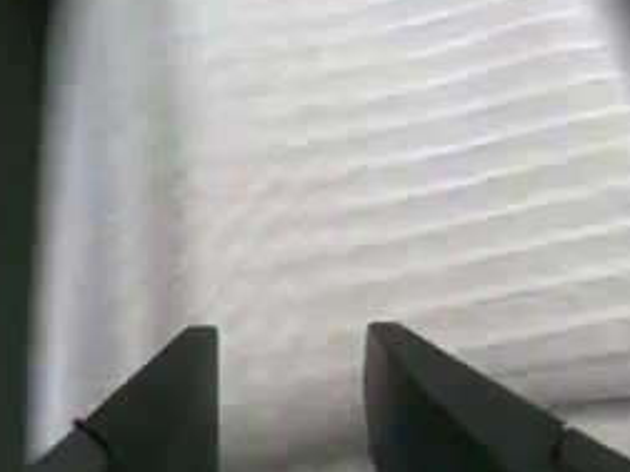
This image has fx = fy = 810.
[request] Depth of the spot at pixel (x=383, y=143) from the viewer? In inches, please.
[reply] Approx. 5.6 inches.
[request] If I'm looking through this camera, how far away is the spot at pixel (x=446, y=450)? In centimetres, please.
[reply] Approx. 7.9 centimetres.
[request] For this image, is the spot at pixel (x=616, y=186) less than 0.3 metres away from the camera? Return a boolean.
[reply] True
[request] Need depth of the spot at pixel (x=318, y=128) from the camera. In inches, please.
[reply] Approx. 5.7 inches.
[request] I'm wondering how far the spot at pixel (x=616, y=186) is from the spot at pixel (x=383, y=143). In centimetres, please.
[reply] Approx. 3.8 centimetres.
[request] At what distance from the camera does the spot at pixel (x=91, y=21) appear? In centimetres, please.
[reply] Approx. 16.4 centimetres.
